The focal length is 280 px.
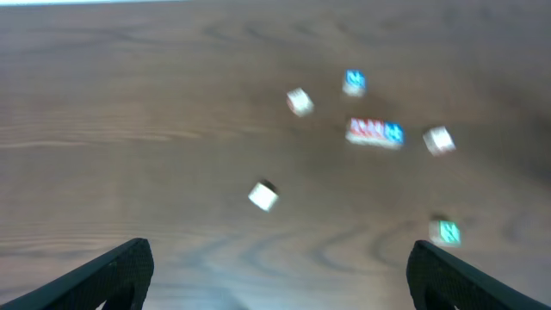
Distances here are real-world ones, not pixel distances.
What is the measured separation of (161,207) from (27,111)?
1.113 ft

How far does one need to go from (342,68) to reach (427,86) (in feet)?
0.580

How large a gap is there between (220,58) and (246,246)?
38.0 cm

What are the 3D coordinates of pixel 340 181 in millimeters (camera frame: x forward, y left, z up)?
(501, -113, -46)

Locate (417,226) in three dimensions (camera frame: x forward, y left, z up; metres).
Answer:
(0.475, -0.239, -0.122)

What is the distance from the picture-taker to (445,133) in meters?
0.500

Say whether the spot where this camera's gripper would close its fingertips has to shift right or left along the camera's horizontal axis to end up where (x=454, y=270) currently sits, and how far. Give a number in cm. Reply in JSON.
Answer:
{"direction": "right", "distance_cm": 4.7}

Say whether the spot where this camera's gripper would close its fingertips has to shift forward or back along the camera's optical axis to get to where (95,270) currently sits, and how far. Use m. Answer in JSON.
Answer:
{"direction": "back", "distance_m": 0.026}

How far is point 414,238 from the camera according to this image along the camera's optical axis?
470mm

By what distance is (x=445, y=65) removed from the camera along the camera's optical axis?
584 millimetres

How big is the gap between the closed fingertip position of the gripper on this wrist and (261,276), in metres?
0.388

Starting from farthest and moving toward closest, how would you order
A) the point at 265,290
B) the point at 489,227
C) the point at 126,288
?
the point at 489,227 > the point at 265,290 > the point at 126,288

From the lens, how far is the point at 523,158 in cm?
51.8

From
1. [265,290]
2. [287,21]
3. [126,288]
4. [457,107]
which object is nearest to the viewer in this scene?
[126,288]

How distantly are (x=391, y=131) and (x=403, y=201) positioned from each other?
125 mm

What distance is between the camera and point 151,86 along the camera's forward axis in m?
0.559

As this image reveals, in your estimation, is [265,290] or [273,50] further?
[273,50]

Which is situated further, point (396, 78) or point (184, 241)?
point (396, 78)

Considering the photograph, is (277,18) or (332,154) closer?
(332,154)

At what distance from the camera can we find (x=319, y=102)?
1.808 ft

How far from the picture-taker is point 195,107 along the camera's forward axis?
545 millimetres

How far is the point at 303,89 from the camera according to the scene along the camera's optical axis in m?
0.560

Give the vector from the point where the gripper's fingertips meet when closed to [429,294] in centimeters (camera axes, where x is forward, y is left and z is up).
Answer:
(-1.2, -4.6, -0.8)

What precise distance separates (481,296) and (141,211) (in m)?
0.506

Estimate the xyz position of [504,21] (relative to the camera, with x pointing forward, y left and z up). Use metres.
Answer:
(0.625, -0.514, 0.301)

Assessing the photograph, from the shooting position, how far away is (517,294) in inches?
2.38

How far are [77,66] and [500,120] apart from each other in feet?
2.826
